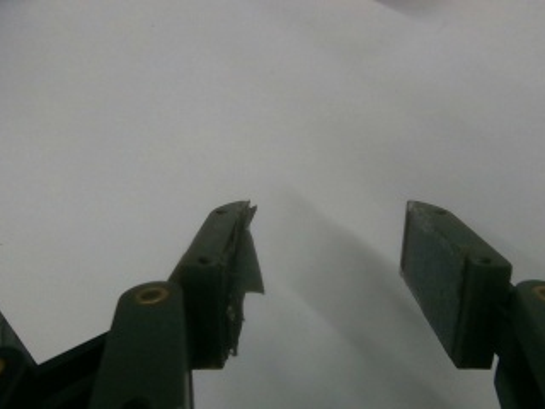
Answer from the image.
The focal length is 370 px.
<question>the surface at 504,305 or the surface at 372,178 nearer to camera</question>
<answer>The surface at 504,305</answer>
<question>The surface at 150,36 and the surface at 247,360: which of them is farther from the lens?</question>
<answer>The surface at 150,36</answer>
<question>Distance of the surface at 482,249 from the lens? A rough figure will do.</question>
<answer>7 centimetres</answer>
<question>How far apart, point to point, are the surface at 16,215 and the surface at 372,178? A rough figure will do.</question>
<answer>15 centimetres</answer>
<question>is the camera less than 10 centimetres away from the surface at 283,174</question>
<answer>Nope</answer>
